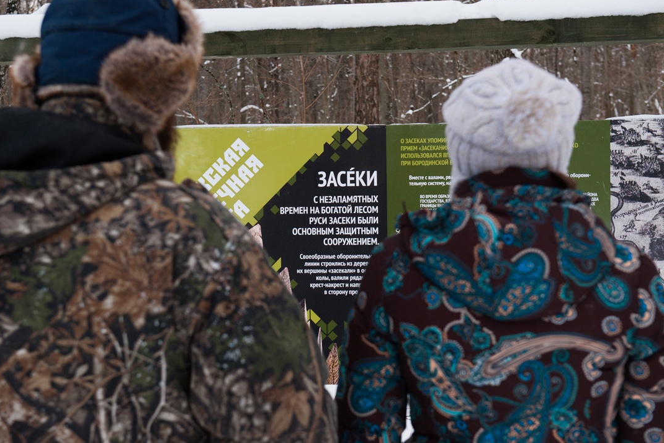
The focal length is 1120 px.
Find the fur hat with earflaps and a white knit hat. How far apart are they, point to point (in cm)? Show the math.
Fur hat with earflaps: pixel (114, 47), depth ≈ 165.9 cm
White knit hat: pixel (511, 120), depth ≈ 183.4 cm
Difference across the image ≈ 62.7 cm
Depth difference = 183.4 − 165.9 = 17.5 cm
Total distance = √(difference across the image² + depth difference²) = √(62.7² + 17.5²) = 65.1 cm
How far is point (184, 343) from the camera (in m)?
1.622
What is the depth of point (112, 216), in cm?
160.1
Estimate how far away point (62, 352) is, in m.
1.599
